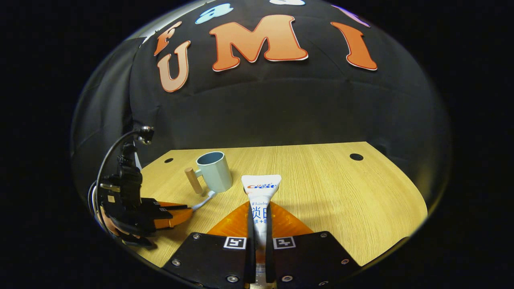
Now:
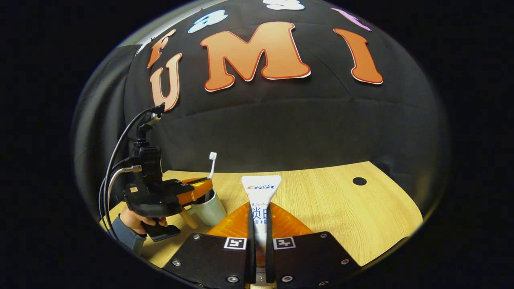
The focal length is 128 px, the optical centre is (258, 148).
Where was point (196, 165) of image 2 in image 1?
[200, 142]
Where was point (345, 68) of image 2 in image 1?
[341, 54]
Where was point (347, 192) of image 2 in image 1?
[345, 165]
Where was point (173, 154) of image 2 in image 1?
[177, 133]
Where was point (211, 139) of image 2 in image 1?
[217, 115]
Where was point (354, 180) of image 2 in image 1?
[351, 155]
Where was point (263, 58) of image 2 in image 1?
[265, 43]
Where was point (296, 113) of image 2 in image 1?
[295, 91]
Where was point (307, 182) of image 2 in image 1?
[306, 154]
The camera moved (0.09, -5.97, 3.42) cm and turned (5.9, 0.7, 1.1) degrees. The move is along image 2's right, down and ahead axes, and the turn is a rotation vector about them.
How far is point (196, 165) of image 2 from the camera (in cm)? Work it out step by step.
In image 1: (200, 142)
Lens distortion: too large to triangulate
Depth: about 55.0 cm
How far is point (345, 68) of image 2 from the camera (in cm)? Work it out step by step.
In image 1: (341, 54)
Lens distortion: too large to triangulate
Depth: about 25.1 cm
